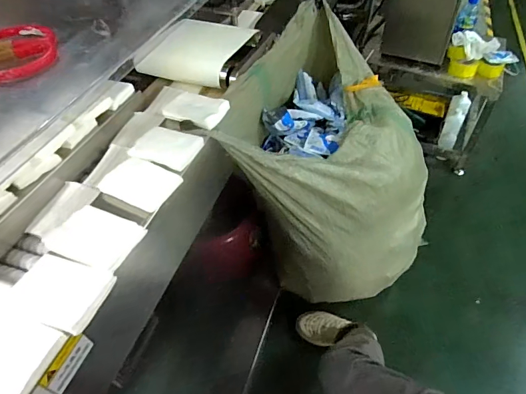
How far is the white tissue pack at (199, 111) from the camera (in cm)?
68.4
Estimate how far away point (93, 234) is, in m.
0.481
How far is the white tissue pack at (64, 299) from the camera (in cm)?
44.4
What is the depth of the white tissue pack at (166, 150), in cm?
62.0
